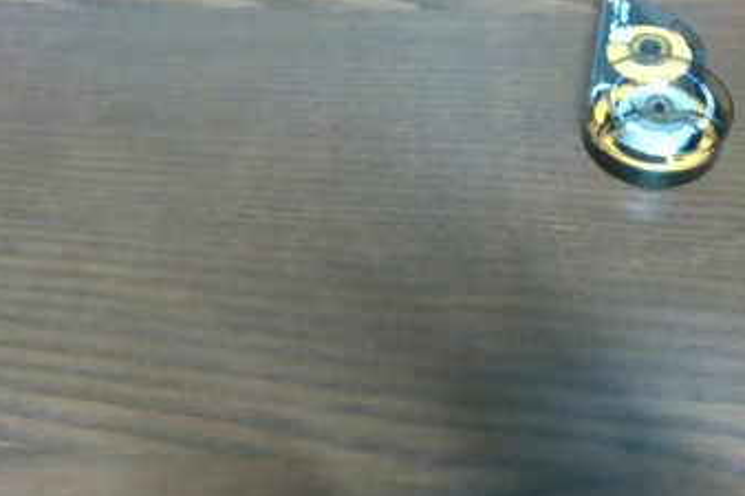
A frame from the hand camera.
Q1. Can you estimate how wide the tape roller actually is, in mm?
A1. Width-wise, the tape roller comes in at 44 mm.

